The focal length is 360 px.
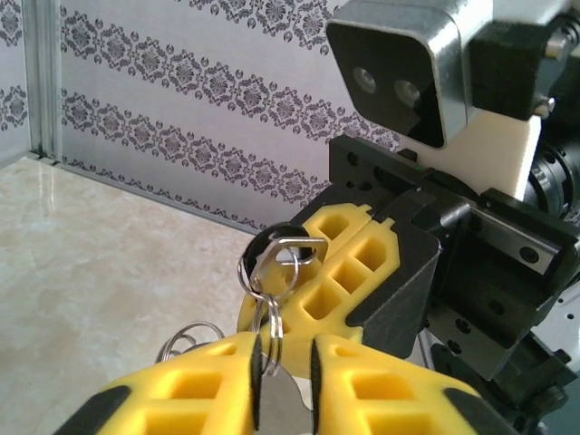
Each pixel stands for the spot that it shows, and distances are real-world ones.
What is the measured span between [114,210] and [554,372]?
603 mm

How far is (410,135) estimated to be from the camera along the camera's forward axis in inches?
4.64

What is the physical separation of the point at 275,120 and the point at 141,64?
24.4 cm

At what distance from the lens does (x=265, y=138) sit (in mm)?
632

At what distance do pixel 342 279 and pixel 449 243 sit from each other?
40mm

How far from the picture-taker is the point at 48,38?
57.7 cm

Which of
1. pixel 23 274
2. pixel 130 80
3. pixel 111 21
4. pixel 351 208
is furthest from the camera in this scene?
pixel 130 80

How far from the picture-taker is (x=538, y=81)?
0.275 feet

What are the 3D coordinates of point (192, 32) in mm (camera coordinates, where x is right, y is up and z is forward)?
(-145, 298, 561)

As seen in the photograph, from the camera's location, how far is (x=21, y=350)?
348 millimetres

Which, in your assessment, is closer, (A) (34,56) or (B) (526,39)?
(B) (526,39)

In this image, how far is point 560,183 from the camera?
0.151 m

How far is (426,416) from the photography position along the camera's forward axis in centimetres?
5.9

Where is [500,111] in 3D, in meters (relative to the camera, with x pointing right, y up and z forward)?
(0.059, 0.030, 0.097)

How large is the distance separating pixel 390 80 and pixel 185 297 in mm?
421

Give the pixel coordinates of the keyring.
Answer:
(256,283)

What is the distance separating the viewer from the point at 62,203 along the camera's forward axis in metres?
0.541

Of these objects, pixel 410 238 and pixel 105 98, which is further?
pixel 105 98
